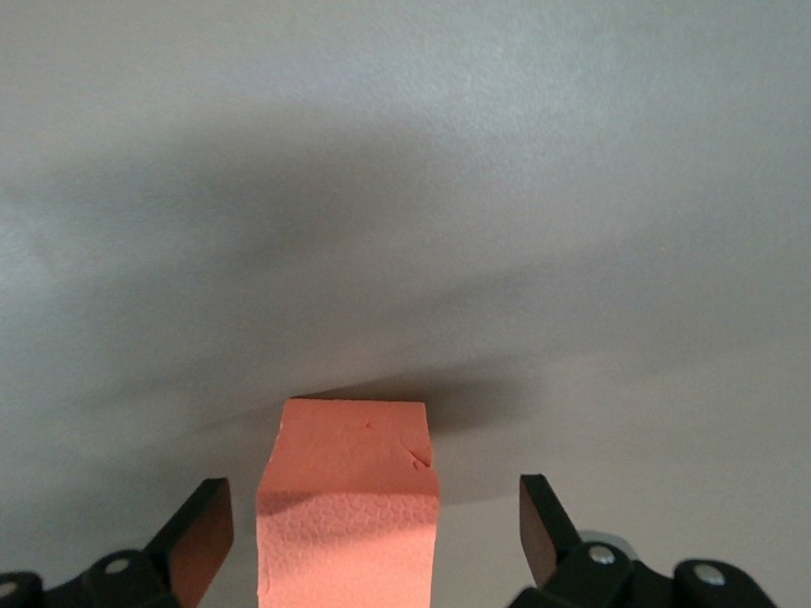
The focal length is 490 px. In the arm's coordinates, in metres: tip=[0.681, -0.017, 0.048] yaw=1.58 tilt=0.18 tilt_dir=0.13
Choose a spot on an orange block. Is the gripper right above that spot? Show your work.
Orange block: at (349, 506)
Spot straight below the gripper: (376, 483)
Gap right in the image: about -0.009 m
Gap up in the image: about -0.004 m
Image right, in the arm's axes = (cos(yaw), sin(yaw)) = (cos(1.58), sin(1.58)) = (-0.009, 1.000)
Image up, in the arm's axes = (-sin(yaw), cos(yaw)) = (-1.000, -0.009)
Move = gap right * image right + gap up * image up = -0.009 * (-0.009, 1.000) + (-0.004) * (-1.000, -0.009) = (0.004, -0.009) m
New position = tip + move = (0.681, -0.017) + (0.004, -0.009) = (0.685, -0.026) m
Length of the move = sqrt(0.004^2 + (-0.009)^2) = 0.010 m
Lined up (within 0.02 m)? 0.010 < 0.02, so yes
